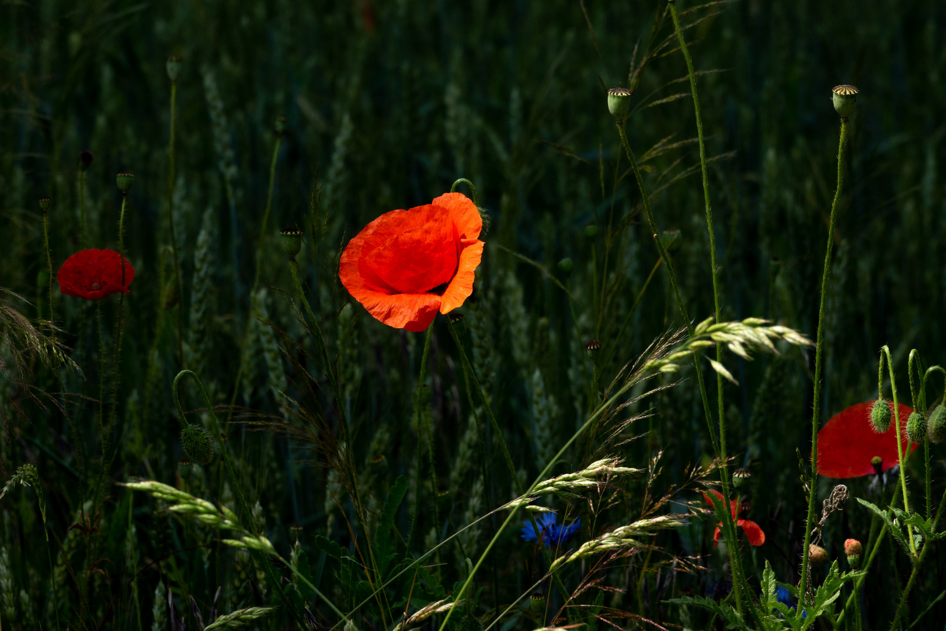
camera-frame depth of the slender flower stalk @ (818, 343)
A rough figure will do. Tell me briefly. 68 cm or so.
